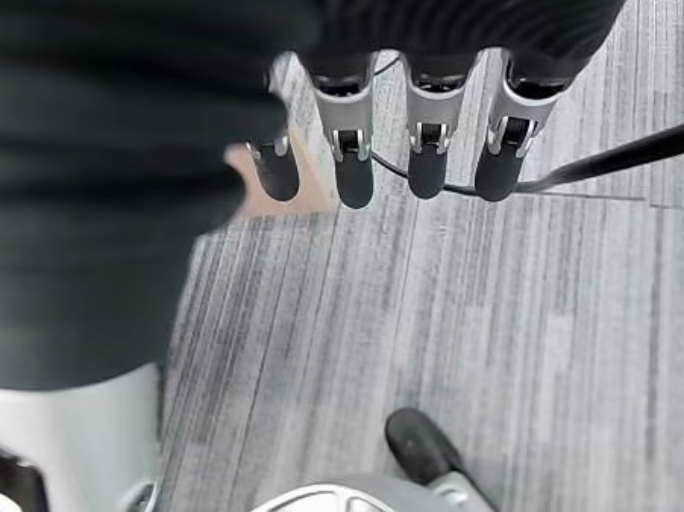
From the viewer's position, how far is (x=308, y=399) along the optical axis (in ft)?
2.14

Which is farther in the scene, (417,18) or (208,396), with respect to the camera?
(208,396)

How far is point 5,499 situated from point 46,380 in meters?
0.03

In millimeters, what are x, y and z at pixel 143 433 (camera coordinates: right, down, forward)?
(-31, 28, 73)

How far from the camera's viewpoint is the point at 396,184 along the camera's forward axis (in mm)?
756

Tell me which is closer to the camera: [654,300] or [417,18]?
[417,18]

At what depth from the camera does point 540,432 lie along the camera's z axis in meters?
0.60

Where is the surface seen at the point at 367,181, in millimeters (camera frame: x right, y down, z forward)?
(9, -28, 183)

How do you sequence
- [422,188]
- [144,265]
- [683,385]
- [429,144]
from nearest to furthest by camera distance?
[144,265] → [429,144] → [422,188] → [683,385]

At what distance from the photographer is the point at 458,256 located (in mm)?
702

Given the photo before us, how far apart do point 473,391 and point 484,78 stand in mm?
491

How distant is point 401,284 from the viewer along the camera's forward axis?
0.70 metres

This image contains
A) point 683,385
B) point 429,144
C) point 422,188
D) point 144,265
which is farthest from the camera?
point 683,385

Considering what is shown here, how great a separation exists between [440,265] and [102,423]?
0.66m

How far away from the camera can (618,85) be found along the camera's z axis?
763mm

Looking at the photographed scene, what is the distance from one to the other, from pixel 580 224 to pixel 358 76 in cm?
66.8

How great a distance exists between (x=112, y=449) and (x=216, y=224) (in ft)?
0.12

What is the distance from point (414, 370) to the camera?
0.65 metres

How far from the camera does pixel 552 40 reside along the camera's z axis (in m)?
0.09

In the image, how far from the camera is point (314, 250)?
73.2 centimetres

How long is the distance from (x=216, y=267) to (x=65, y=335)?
702 millimetres

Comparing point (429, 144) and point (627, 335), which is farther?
point (627, 335)

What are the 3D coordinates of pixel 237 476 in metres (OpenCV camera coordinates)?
(-0.143, 0.301, 0.625)
